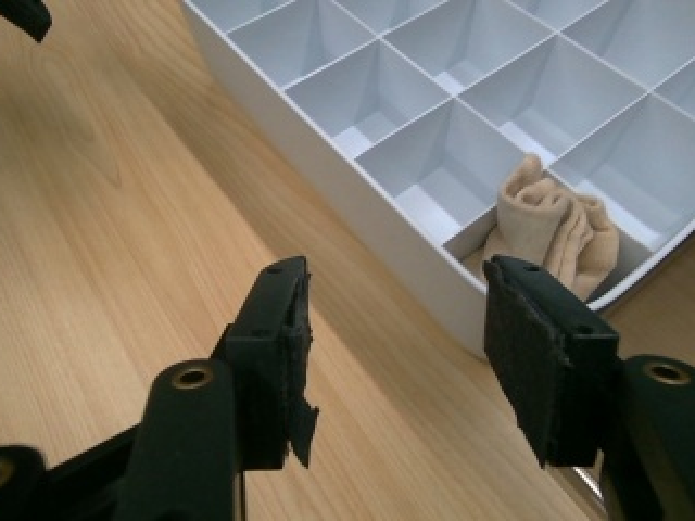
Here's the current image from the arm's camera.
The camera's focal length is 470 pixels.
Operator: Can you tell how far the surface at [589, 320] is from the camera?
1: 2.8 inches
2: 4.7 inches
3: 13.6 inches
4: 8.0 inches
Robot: 1
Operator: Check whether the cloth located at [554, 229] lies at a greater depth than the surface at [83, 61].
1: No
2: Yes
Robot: 1
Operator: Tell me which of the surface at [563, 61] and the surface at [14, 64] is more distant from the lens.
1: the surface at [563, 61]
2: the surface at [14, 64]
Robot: 2
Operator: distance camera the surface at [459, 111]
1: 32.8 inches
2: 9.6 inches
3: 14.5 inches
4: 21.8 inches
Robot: 2
